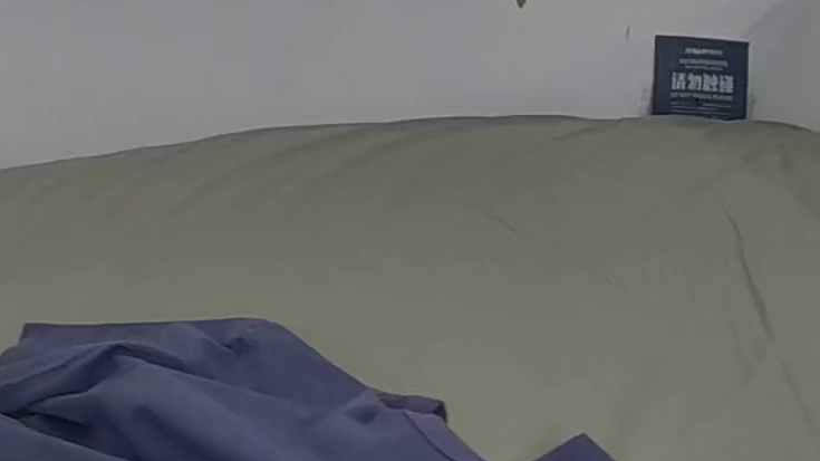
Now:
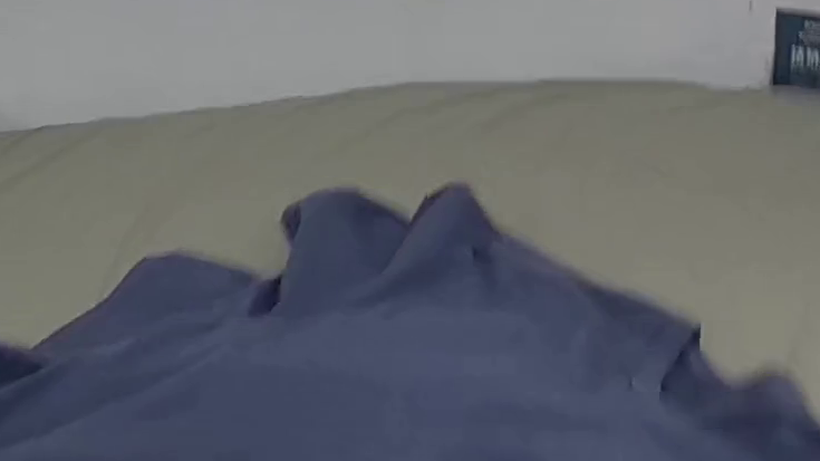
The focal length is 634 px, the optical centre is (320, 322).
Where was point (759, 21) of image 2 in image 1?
[637, 49]
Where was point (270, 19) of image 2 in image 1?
[132, 66]
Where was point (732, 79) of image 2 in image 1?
[608, 110]
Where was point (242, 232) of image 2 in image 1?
[64, 305]
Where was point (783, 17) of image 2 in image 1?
[663, 43]
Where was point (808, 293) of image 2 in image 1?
[651, 354]
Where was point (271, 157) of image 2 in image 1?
[112, 218]
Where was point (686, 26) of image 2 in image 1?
[559, 57]
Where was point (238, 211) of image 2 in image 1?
[65, 281]
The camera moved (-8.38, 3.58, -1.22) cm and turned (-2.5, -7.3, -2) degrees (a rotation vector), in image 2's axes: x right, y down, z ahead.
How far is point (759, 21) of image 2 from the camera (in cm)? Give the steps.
Match in image 1: (637, 49)
Lens distortion: too large to triangulate
Estimated depth ≈ 77.6 cm
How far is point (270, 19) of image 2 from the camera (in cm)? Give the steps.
Match in image 1: (132, 66)
Lens distortion: too large to triangulate
Estimated depth ≈ 95.1 cm
